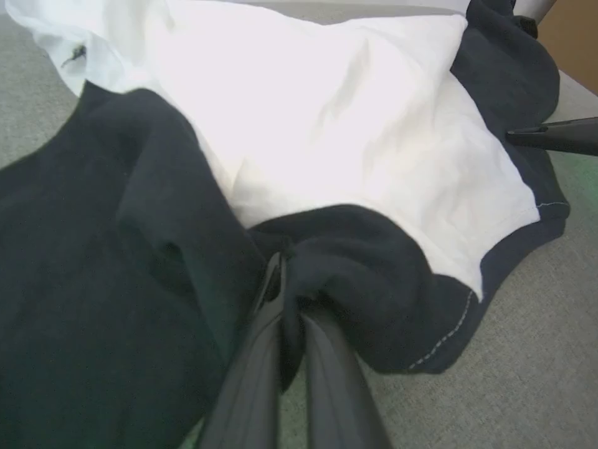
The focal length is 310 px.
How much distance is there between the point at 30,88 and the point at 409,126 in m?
0.21

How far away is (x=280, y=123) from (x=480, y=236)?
123mm

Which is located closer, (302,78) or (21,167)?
(21,167)

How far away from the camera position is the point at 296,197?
0.457 ft

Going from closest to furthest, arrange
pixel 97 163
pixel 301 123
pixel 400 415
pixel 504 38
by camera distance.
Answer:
pixel 400 415 < pixel 97 163 < pixel 301 123 < pixel 504 38

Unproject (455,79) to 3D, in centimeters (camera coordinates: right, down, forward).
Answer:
(12.7, -11.7, 24.2)

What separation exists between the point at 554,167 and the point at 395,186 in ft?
0.53

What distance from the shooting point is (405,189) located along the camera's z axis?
0.526 feet

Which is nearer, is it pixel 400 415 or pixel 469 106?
pixel 400 415

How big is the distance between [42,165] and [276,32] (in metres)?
0.15

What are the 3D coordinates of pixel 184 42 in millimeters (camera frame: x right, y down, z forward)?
(-68, -108, 178)

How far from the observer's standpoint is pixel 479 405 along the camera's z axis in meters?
0.12

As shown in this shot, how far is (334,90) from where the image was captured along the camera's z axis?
0.17 metres

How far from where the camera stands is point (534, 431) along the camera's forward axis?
0.416 ft

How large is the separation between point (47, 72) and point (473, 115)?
0.898ft

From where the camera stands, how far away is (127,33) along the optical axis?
0.16 meters

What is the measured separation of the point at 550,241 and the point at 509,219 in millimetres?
34

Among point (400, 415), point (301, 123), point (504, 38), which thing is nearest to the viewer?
point (400, 415)

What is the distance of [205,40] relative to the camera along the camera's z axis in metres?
0.18

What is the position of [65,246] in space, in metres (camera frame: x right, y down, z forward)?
(-0.088, 0.008, 0.115)

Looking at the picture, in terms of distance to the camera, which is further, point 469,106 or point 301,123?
point 469,106

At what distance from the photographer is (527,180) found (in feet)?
0.66

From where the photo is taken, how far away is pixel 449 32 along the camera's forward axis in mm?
233
